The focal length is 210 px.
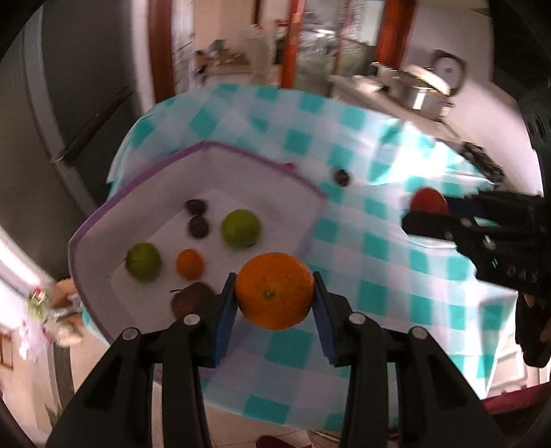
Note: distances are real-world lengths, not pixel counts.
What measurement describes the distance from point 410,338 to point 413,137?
22.01 inches

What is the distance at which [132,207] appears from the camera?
28.8cm

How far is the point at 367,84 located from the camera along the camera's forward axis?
84.6 centimetres

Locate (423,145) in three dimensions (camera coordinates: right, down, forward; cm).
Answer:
(39.0, -20.8, 44.3)

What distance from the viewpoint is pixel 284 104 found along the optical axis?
0.477 metres

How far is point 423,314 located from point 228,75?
4.652 m

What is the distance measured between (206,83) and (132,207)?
3.878 meters

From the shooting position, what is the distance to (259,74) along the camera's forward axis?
1.974m

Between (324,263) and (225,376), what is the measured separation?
0.786ft

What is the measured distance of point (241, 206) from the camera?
0.408 metres

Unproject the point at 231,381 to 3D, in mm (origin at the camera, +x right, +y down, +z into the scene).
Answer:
(-58, 207, 222)

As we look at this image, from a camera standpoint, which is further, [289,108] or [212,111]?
[289,108]

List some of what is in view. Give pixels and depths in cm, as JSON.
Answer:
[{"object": "purple-rimmed bin", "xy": [102, 213], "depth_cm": 23.9}, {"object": "dark reddish-brown fruit", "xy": [191, 298], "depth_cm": 23.7}, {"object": "small orange fruit", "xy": [188, 263], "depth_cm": 28.6}]

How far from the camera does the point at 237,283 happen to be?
0.102m

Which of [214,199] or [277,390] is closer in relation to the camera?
[277,390]

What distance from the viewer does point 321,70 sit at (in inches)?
46.43

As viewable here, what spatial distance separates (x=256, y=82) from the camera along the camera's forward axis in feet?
6.935

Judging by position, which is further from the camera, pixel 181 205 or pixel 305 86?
pixel 305 86
